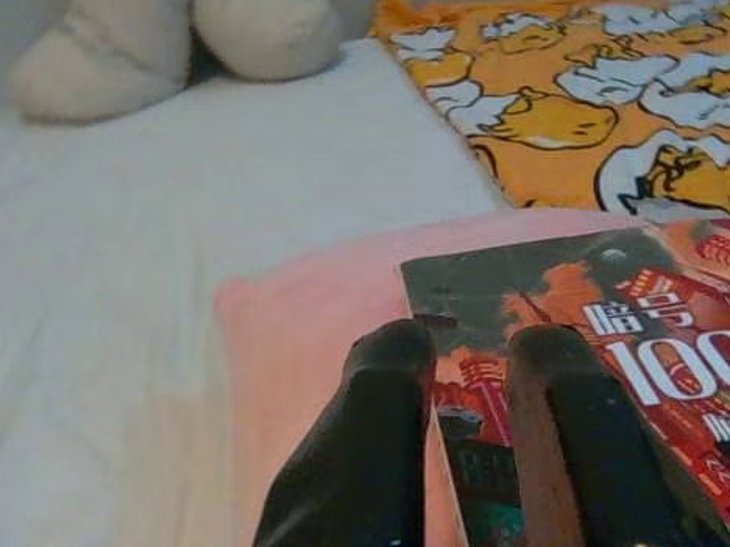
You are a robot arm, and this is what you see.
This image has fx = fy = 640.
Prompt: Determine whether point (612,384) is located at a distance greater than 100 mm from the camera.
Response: No

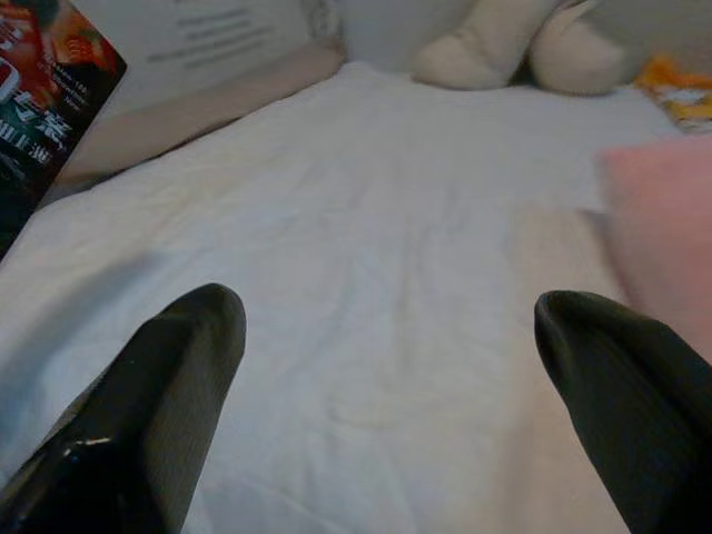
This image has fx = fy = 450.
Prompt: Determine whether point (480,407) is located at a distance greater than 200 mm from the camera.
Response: Yes

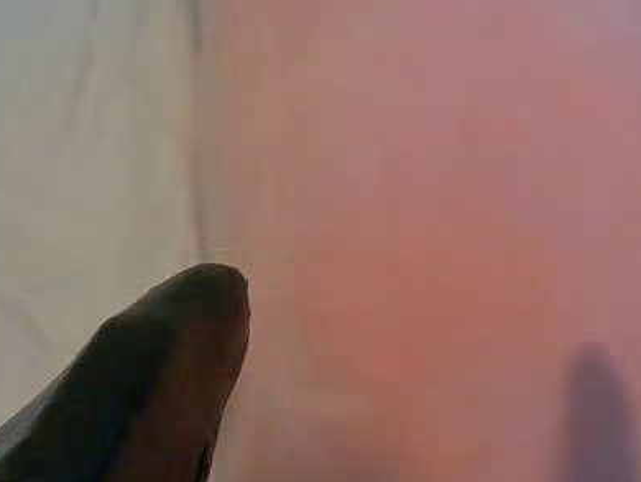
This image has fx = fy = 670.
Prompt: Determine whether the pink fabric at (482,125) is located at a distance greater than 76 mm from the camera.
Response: Yes

